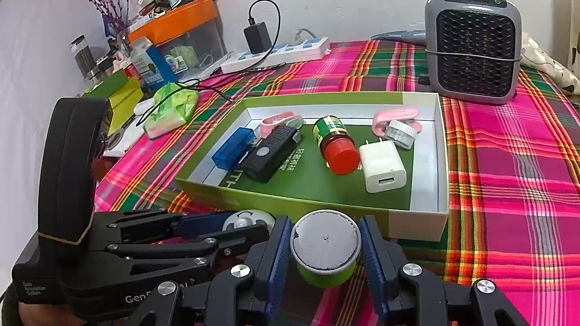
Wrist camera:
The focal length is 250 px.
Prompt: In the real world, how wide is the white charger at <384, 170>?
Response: 3.2cm.

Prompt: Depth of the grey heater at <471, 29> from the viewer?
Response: 20.3cm.

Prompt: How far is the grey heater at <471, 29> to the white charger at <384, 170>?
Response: 18.4cm.

